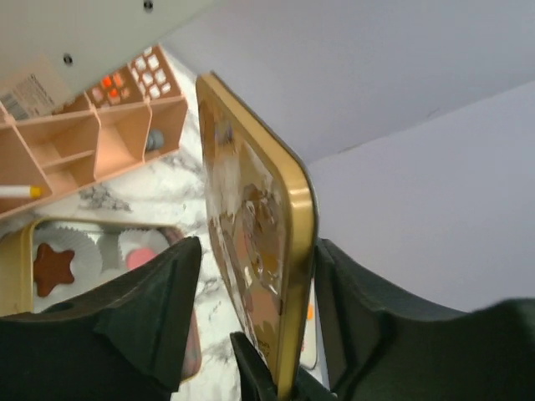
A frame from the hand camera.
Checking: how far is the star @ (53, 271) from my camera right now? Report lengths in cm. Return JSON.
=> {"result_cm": 31.2}
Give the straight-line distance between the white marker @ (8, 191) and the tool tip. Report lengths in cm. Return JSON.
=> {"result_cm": 22.4}
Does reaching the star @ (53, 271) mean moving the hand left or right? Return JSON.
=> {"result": "left"}
